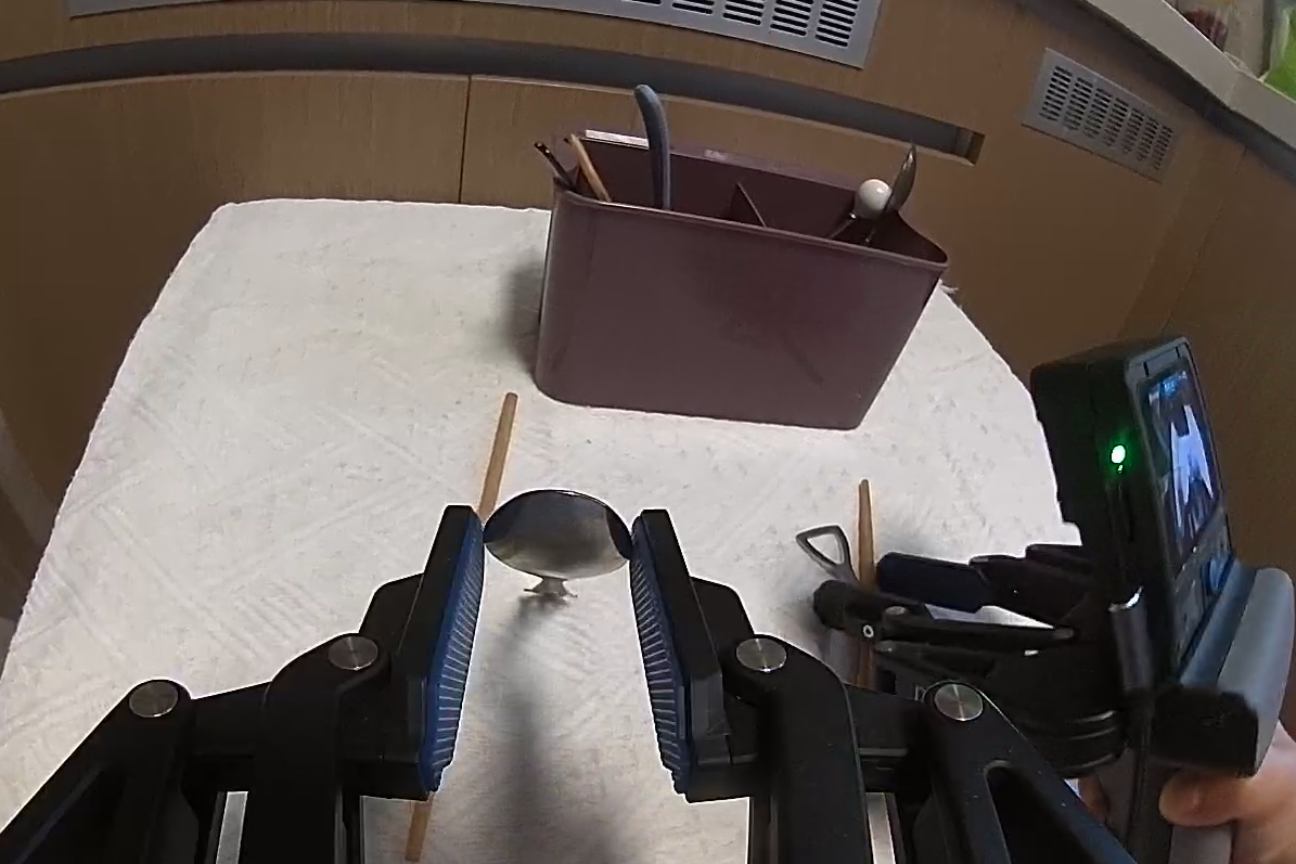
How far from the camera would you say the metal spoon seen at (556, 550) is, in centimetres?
It's roughly 13.3 cm from the lens.
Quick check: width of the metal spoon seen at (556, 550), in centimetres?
Best guess: 2.5 cm.
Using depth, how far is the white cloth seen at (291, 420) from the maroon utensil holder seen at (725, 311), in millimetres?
197 mm or so.
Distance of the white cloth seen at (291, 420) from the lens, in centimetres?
Somewhere near 28.0 cm.
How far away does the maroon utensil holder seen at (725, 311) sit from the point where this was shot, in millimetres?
Estimated at 283 mm.
